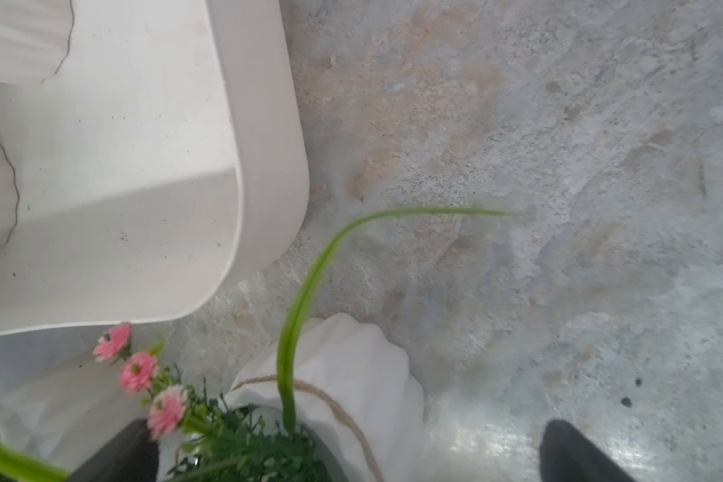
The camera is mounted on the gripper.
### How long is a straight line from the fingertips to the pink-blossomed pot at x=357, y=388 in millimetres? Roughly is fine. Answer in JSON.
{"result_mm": 68}

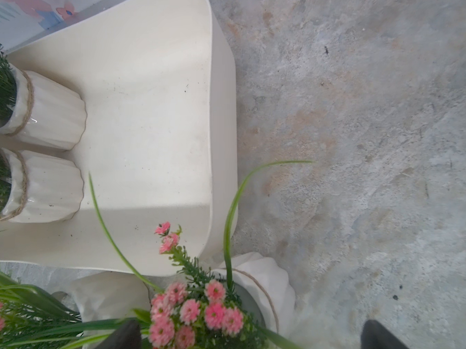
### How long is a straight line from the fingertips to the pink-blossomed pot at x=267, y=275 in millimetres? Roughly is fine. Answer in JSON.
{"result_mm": 103}

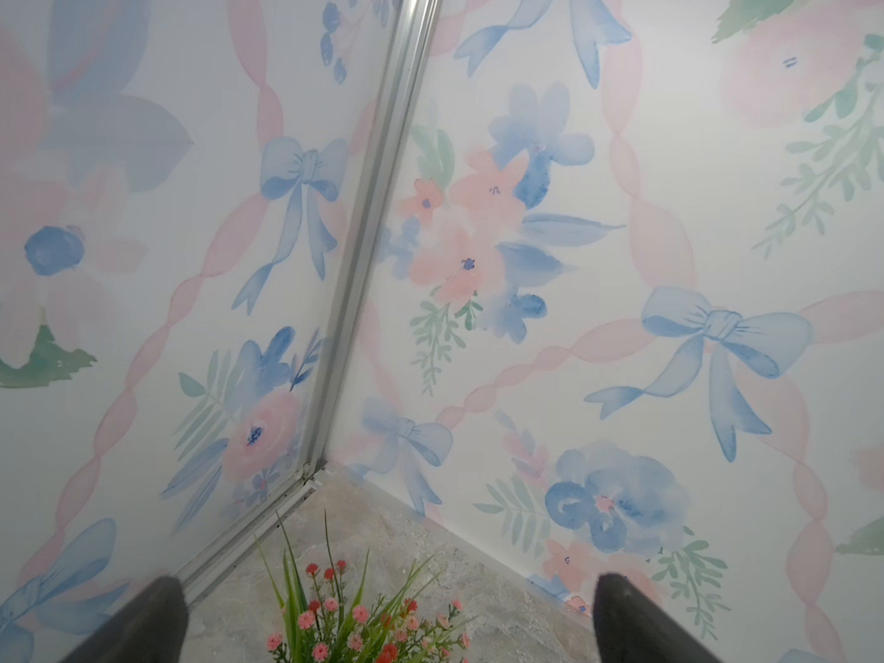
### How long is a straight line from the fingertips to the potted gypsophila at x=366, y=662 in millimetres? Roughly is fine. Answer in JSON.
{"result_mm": 215}

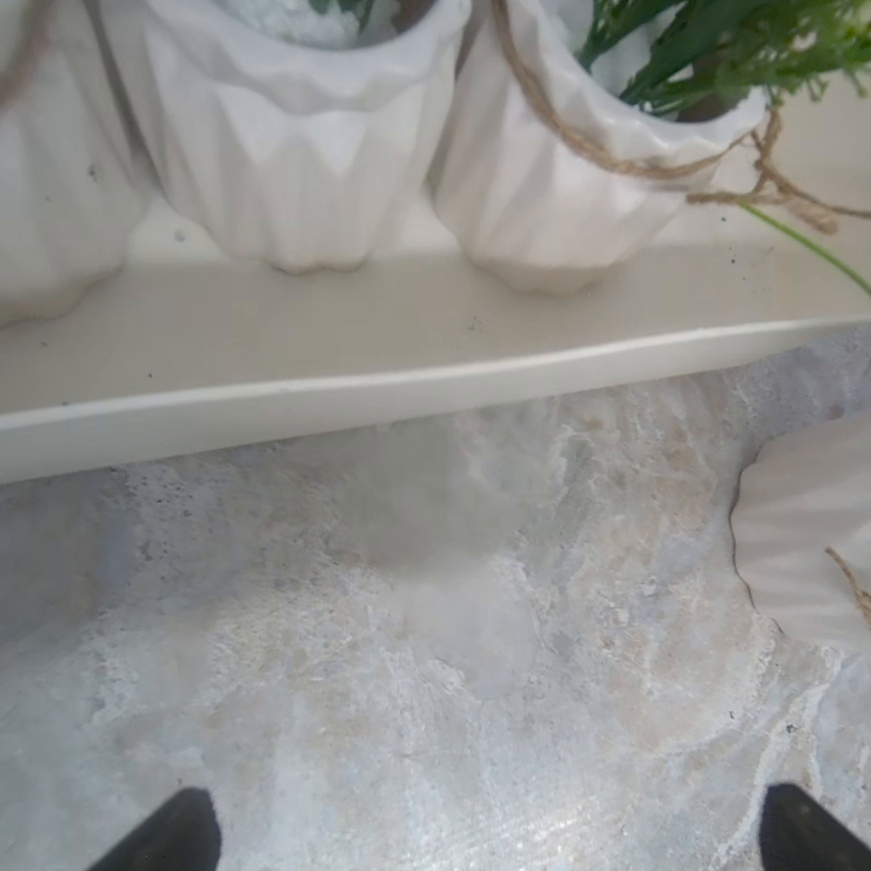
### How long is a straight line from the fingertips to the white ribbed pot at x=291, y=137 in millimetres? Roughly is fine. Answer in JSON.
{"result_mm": 139}

